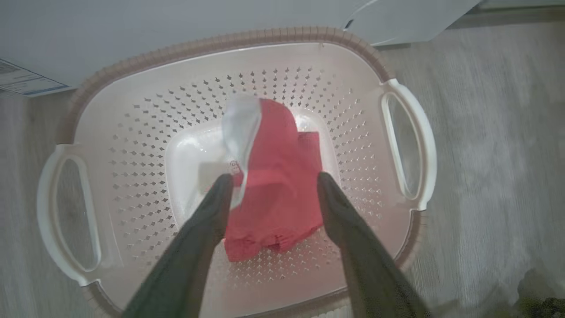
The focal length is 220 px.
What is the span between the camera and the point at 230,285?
218 millimetres

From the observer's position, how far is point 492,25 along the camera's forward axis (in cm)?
37.9

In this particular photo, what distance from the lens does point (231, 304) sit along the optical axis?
0.642 feet

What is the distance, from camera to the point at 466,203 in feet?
1.181

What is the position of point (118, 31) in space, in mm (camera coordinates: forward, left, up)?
(220, 175, 145)

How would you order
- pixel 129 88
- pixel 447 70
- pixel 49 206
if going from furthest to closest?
pixel 447 70, pixel 129 88, pixel 49 206

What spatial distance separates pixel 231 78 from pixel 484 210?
461mm

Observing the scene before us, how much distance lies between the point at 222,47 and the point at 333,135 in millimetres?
158

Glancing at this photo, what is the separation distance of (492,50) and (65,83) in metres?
0.718

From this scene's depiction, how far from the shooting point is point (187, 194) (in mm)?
320

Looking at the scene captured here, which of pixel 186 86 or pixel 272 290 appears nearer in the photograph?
pixel 272 290

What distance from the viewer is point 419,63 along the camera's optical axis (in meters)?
0.368

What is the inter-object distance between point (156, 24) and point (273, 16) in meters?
0.127

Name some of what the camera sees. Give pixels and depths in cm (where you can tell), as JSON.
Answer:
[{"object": "basket", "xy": [264, 37], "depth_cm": 20.2}, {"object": "clothes", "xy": [282, 207]}, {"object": "white handle", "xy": [408, 141], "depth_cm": 36.0}]

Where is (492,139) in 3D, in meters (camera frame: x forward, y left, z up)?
(0.368, -0.371, 0.050)

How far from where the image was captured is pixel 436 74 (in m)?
0.369

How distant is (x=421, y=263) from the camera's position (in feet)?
1.153

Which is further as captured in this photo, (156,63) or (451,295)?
(451,295)
